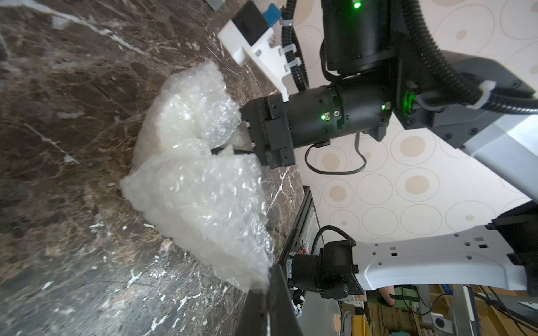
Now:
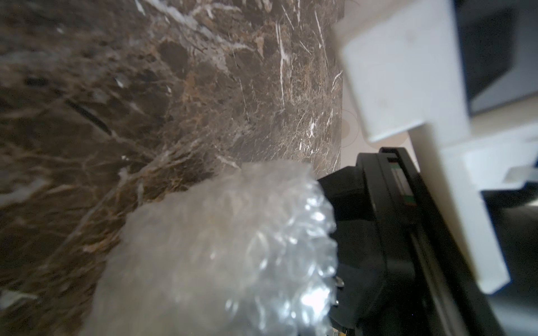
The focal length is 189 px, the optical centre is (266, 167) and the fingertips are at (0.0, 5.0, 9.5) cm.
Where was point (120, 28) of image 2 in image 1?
[112, 55]
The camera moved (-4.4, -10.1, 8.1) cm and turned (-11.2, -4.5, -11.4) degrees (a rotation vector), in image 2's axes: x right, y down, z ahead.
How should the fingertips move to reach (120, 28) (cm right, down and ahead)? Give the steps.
Match in image 1: (112, 55)
Lens distortion: small, but non-square pixels can throw off triangulation
Depth ≈ 7.8 cm
Right of the camera ≈ -6.1 cm
Down from the camera ≈ -5.4 cm
Offset = (right, down, depth) − fingertips = (-6.1, -5.4, 7.8) − (0.0, 5.0, 9.5) = (-6.1, -10.4, -1.7) cm
Is that point where the fingertips would close? no
